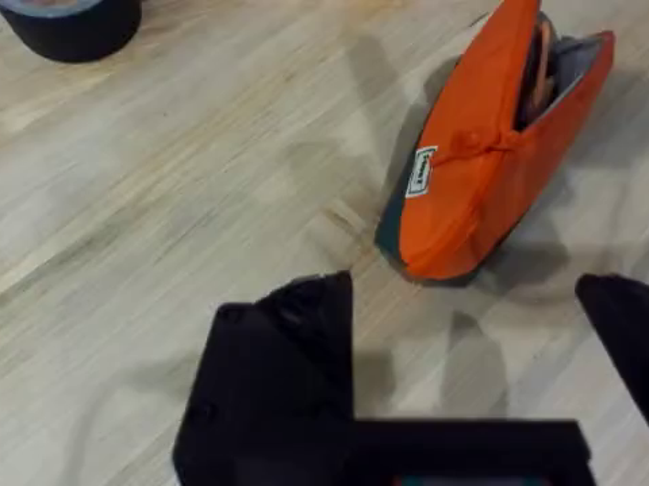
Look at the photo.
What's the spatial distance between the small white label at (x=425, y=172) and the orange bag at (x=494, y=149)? Close to 2.3in.
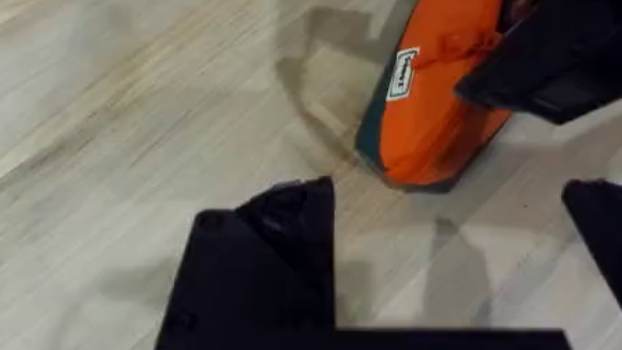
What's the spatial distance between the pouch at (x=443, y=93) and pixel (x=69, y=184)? Close to 9.6in.
